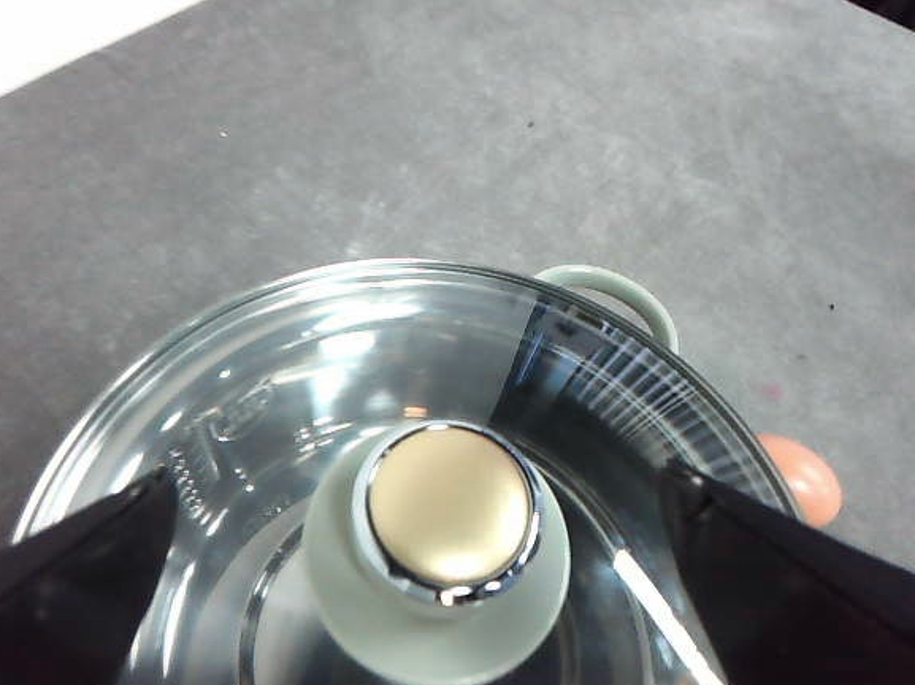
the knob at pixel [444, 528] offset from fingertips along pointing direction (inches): 1.1
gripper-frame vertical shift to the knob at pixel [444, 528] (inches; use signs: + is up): -1.1
